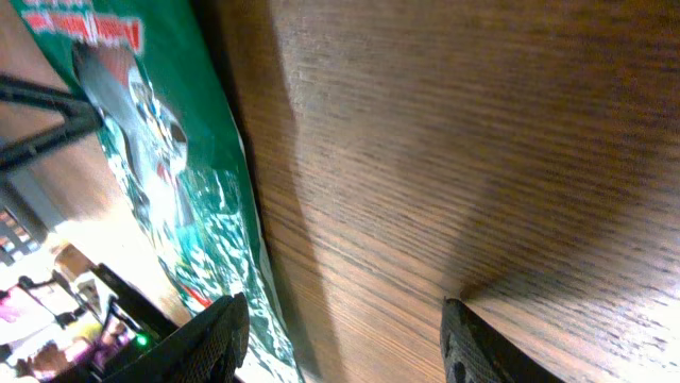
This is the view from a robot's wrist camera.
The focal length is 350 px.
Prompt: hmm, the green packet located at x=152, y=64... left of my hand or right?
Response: left

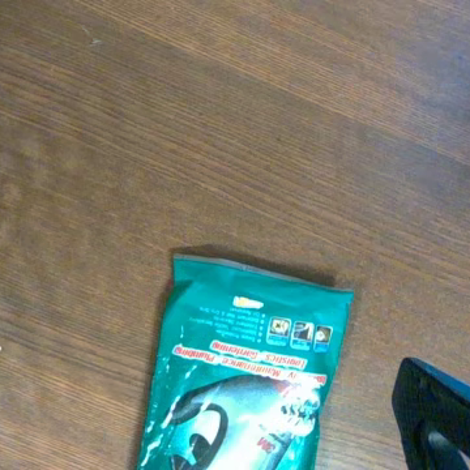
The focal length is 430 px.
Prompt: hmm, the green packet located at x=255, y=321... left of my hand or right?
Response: right

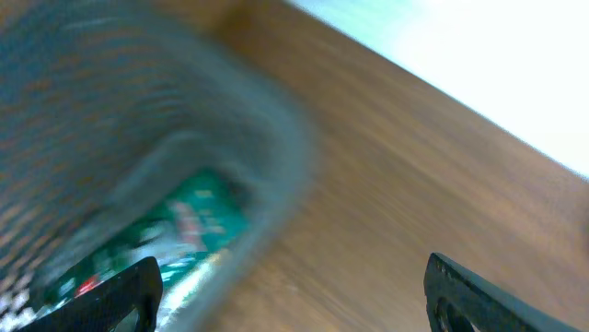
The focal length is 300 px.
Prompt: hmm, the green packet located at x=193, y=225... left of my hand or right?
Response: left

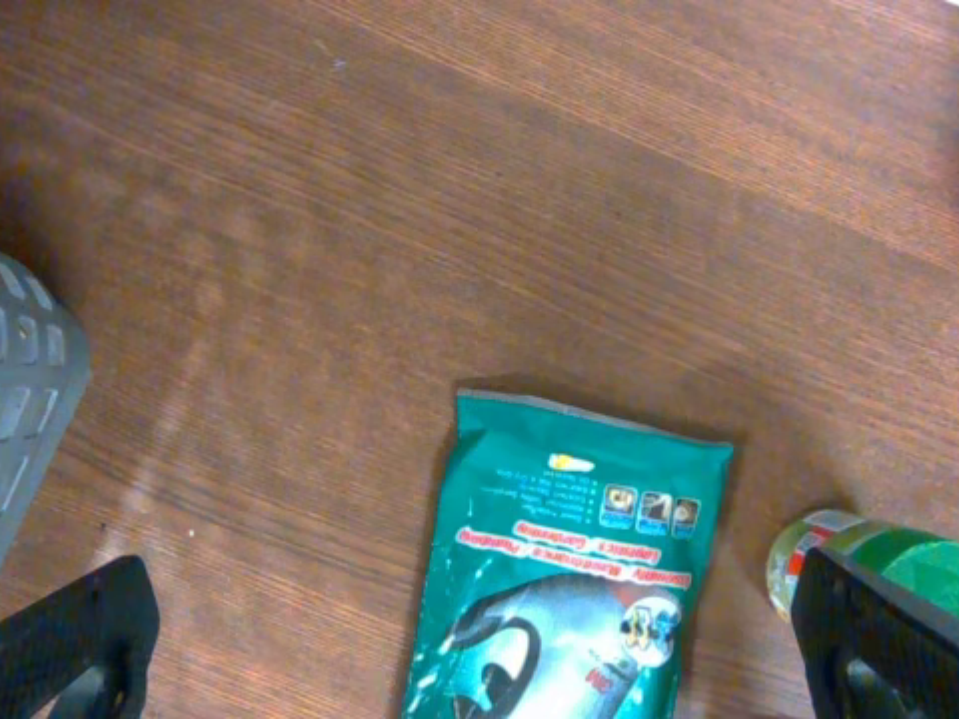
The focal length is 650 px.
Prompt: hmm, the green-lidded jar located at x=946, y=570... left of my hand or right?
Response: right

